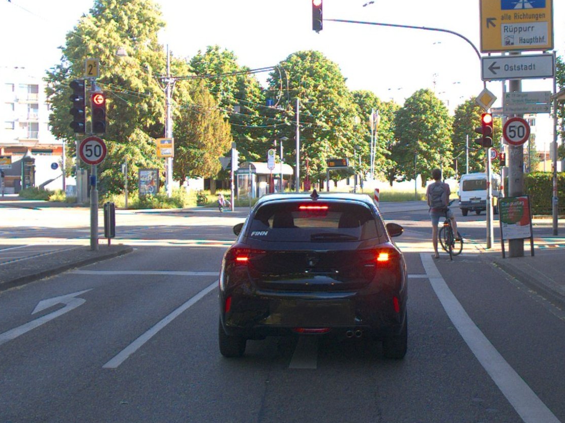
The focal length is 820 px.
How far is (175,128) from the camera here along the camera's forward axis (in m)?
63.1

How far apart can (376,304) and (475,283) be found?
660cm

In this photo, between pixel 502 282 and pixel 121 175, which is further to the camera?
pixel 121 175

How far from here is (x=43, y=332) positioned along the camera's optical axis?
8639mm

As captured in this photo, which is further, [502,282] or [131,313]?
[502,282]

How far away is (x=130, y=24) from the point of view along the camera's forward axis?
59.1m

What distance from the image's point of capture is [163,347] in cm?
786

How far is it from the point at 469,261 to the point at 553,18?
5.24 meters

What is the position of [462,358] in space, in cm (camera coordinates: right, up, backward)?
(162, -127, -732)

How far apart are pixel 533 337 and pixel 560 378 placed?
5.32 feet

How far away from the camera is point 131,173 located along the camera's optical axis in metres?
60.3

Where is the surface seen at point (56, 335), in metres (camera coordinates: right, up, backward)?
(-2.31, -1.21, -8.66)

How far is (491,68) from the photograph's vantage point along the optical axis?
17210mm

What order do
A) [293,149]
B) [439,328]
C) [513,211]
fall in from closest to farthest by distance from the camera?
[439,328]
[513,211]
[293,149]

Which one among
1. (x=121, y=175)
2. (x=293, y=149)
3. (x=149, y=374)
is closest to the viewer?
(x=149, y=374)

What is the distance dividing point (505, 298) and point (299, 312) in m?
5.05

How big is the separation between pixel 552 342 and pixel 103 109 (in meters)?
53.3

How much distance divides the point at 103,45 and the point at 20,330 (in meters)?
50.4

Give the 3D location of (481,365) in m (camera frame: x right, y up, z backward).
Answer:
(1.74, -1.29, -7.12)

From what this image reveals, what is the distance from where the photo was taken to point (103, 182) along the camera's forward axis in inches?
2503

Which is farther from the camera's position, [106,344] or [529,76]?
[529,76]

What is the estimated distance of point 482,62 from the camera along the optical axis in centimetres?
1727

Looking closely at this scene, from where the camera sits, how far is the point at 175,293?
11.9 metres
